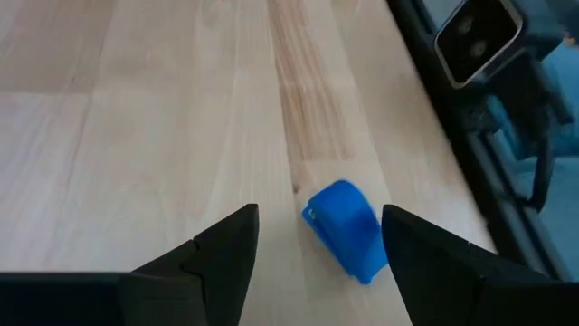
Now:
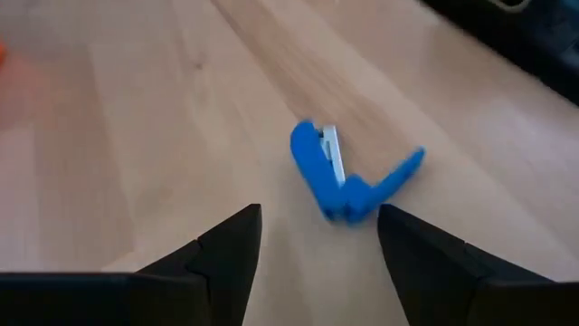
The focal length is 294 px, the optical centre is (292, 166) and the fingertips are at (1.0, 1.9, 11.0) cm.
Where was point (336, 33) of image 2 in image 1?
[340, 38]
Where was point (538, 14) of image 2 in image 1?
[469, 101]
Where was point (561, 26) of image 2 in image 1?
[476, 116]
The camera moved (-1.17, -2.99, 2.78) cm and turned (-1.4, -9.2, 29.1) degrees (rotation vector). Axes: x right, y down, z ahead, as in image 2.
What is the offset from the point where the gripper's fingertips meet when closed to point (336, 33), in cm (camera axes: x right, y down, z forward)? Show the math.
Match in image 1: (340, 38)
Lens distortion: small
Corrected for the turn = (340, 38) rotated by (1.4, 9.2, -29.1) degrees = (315, 7)
Shift in y = 7 - 33 = -26 px
Pixels from centre = 7 - 166 = -159 px
Depth = (focal length * move down - pixels from centre * move ahead) / shift = (294 * (-2.99) - (-159) * 2.78) / (-26) = (-879.06 - (-442.02)) / (-26) = -437.04 / (-26) = 16.8 cm
Right of the camera = (x - centre x) * depth / focal length = (336 - 292) * 16.8 / 294 = 2.5 cm
Down from the camera = (y - centre y) * depth / focal length = (33 - 166) * 16.8 / 294 = -7.6 cm
From the fingertips = (right, down, depth) - fingertips = (2.5, -7.6, 16.8) - (1.0, 1.9, 11.0) = (1.5, -9.5, 5.8) cm
Between the fingers? no
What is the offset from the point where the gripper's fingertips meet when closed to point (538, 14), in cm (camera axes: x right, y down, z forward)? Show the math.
Match in image 1: (469, 101)
Lens distortion: small
Corrected for the turn = (469, 101) rotated by (1.4, 9.2, -29.1) degrees = (475, -14)
Shift in x = 475 - 538 = -63 px
Pixels from centre = 475 - 292 = 183 px
Depth = (focal length * move right - pixels from centre * move ahead) / shift = (294 * (-1.17) - 183 * 2.78) / (-63) = (-343.98 - 508.74) / (-63) = -852.72 / (-63) = 13.5 cm
Right of the camera ~ 11.5 cm
Down from the camera ~ -7.1 cm
From the fingertips = (right, down, depth) - fingertips = (11.5, -7.1, 13.5) - (1.0, 1.9, 11.0) = (10.5, -9.0, 2.5) cm
Between the fingers? no
